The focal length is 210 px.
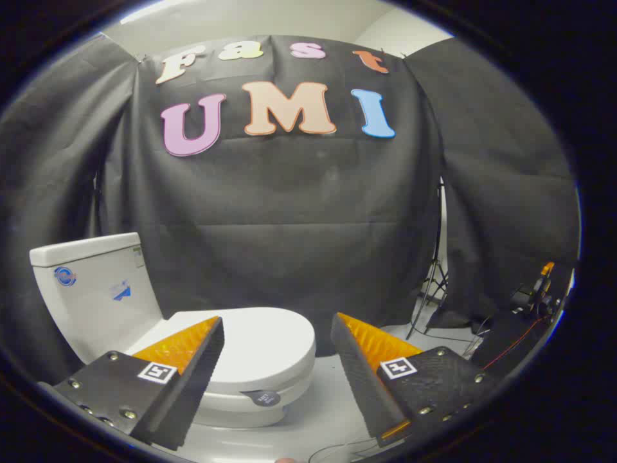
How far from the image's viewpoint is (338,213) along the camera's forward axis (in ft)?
2.540

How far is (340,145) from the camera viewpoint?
765mm

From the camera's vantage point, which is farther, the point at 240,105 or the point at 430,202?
the point at 430,202

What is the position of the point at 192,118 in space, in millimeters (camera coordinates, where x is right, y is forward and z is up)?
(-469, 676, 567)

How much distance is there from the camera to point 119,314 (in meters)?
0.311

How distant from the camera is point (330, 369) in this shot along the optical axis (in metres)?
0.677

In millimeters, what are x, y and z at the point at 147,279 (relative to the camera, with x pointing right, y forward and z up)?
(-481, 485, -164)

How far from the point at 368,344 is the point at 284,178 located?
0.727 metres

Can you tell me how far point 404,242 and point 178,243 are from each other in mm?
936

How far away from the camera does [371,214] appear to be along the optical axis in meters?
0.788

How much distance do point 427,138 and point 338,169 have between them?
549 millimetres

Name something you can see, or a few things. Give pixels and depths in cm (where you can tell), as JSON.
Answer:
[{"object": "thin black light-stand tripod", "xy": [433, 283], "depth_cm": 100.4}, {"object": "white rectangular cistern", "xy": [97, 289]}, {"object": "white ceramic toilet", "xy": [222, 386]}, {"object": "dark cloth wall", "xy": [279, 218], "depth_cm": 75.5}, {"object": "pale grey floor", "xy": [325, 412]}, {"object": "red cable", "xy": [515, 344]}]

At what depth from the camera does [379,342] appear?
101 millimetres

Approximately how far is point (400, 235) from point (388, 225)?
0.078 metres

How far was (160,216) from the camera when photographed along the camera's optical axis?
0.713 m

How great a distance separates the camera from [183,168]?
71.2 centimetres

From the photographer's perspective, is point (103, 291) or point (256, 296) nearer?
point (103, 291)

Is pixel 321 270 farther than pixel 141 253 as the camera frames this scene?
Yes
